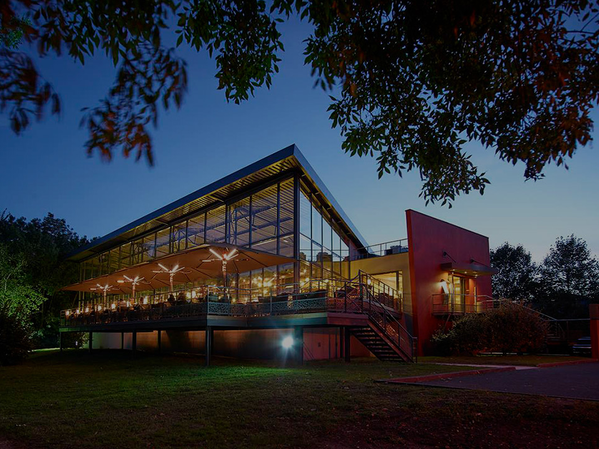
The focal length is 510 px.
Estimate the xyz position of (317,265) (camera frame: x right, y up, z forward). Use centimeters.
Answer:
(78, -183, 2294)

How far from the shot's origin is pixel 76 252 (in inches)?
1496

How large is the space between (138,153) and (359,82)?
373 cm

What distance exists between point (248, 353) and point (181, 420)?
13.9m

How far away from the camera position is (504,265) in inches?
2076

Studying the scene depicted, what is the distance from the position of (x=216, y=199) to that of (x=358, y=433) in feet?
63.1

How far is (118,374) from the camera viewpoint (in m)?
14.3

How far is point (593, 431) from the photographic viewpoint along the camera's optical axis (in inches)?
232

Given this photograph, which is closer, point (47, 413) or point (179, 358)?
point (47, 413)

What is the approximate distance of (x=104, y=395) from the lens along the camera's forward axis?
379 inches

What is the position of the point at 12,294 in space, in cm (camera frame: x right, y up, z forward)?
(-1877, -460, 3235)

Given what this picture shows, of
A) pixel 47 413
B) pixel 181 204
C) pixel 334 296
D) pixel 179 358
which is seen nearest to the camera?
pixel 47 413

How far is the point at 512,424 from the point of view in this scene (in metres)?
6.31

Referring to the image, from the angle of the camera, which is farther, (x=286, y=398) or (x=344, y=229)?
(x=344, y=229)

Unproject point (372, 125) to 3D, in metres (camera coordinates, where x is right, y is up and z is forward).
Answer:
(1.01, 1.40, 7.26)

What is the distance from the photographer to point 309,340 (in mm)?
19531

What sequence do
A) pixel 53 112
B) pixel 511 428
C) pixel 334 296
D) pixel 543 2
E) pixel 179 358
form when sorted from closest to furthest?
pixel 53 112
pixel 543 2
pixel 511 428
pixel 334 296
pixel 179 358

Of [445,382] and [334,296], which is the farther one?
[334,296]

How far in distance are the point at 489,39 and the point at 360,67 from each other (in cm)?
146

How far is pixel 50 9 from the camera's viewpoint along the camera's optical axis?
12.7 feet

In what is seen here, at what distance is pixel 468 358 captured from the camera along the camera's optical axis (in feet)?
66.7

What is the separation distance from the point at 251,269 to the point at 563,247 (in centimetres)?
3989

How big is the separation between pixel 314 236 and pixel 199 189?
616 centimetres
